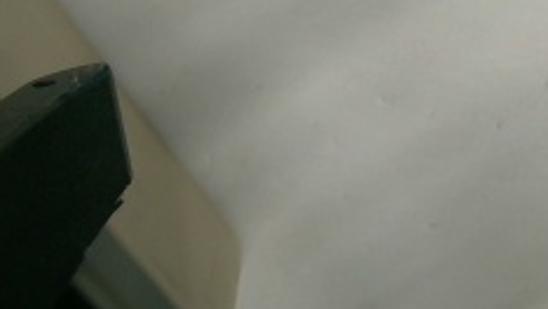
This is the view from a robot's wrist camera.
Given 50 mm, is the surface at x=101, y=207 nearer the camera than that? True or false? false
Tell me the distance from the viewpoint to the surface at x=36, y=272. Answer in a sentence. That's 71 mm.
100 mm — is the surface at x=207, y=50 closer than that to the camera? True or false? false
Find the distance between the surface at x=366, y=3 and the camera. Tell me briefly. About 171 mm.
Is the surface at x=153, y=125 nearer to the point the photo was taken from than the surface at x=167, y=239? True or false? false
Distance of the surface at x=101, y=207 relative to the surface at x=36, y=272? Tell me briefly. 17 mm or so.
what's the real distance the surface at x=366, y=3 to the surface at x=411, y=195
Tell me briefly. Roughly 76 mm.
How far does the camera sit from the surface at x=411, y=195? Tell me briefly. 196 mm, roughly.
